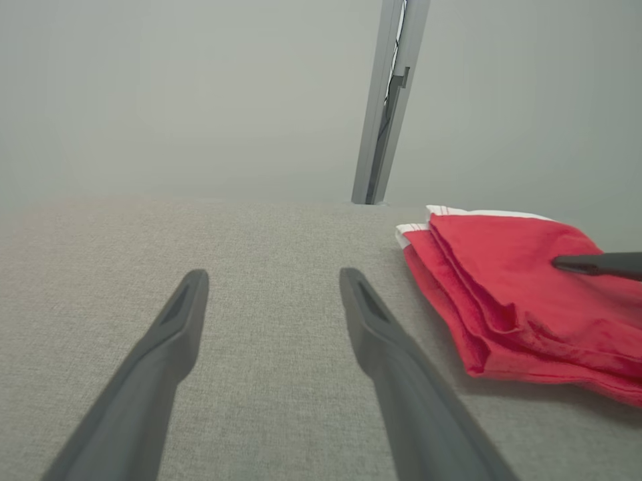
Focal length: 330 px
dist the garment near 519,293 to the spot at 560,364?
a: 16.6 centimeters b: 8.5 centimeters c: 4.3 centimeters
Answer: c: 4.3 centimeters
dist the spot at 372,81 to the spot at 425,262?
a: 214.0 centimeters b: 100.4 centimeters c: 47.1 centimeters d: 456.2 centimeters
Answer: c: 47.1 centimeters
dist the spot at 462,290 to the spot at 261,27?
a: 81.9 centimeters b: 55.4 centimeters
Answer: b: 55.4 centimeters
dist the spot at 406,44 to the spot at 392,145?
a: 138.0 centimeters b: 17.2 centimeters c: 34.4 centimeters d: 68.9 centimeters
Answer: b: 17.2 centimeters
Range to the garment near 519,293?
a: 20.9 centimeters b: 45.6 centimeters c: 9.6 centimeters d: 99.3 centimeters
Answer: a: 20.9 centimeters
